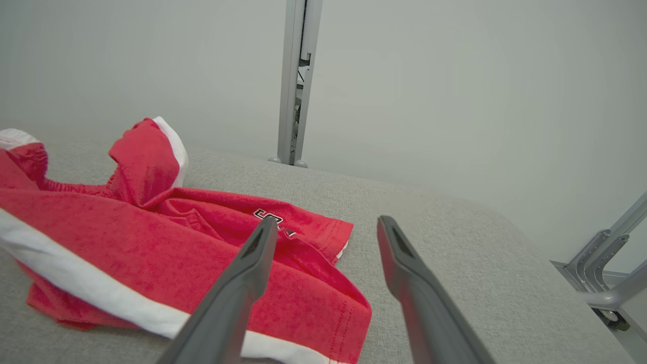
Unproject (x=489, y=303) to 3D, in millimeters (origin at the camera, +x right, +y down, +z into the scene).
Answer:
(152, 93, 224)

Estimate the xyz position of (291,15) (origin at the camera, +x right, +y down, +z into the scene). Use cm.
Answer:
(-6.8, -39.4, 51.7)

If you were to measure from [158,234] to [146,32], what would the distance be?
64.2 cm

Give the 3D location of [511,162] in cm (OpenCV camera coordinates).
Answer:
(49.4, -10.5, 64.2)

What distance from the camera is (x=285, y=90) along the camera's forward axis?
0.600 metres

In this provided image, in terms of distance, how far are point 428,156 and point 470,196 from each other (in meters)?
0.185

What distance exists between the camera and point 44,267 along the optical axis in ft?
0.373

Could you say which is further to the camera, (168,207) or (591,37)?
(591,37)

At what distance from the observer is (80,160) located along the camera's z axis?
0.291m

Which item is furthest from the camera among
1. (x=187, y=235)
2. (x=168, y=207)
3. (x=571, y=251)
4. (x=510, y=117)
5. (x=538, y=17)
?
(x=571, y=251)

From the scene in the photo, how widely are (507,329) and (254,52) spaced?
649 mm

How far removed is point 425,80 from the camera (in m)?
0.563

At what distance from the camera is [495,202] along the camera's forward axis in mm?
711

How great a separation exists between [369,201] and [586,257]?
0.868 m

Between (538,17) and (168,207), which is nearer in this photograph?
(168,207)

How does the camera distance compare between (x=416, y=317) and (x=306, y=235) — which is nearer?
(x=416, y=317)

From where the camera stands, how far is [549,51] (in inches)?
19.84

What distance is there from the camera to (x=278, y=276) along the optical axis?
15.2 centimetres

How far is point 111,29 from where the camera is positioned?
54.2 cm

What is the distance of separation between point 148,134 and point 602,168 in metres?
0.977

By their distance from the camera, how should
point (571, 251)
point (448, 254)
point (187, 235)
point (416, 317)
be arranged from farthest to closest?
point (571, 251) > point (448, 254) > point (187, 235) > point (416, 317)

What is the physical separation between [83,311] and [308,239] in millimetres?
142

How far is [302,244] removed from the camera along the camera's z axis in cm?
18.1
